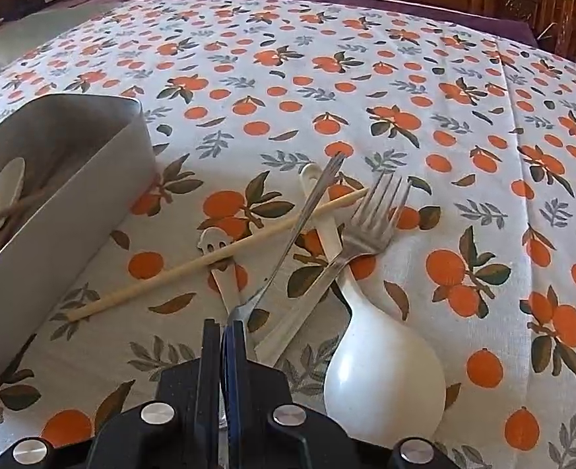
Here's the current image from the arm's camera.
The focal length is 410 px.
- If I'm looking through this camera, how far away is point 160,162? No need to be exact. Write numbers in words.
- Twenty-nine centimetres.
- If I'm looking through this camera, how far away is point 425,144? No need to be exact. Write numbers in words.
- Thirty centimetres.
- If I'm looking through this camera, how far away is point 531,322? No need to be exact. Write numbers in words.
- Nineteen centimetres.
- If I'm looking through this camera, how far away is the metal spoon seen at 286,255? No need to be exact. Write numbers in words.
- Twenty-three centimetres.
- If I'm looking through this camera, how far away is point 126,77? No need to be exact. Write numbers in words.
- Forty-one centimetres.
